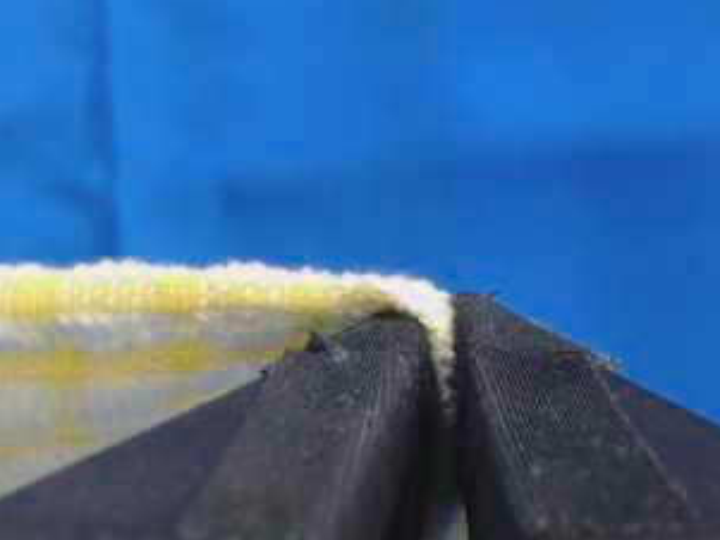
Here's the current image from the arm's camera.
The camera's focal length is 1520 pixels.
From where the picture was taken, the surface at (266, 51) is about three hundred fifty millimetres away.
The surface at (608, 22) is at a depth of three hundred forty-nine millimetres.
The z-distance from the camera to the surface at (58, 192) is three hundred thirty-eight millimetres.
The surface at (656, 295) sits three hundred twenty-four millimetres from the camera.
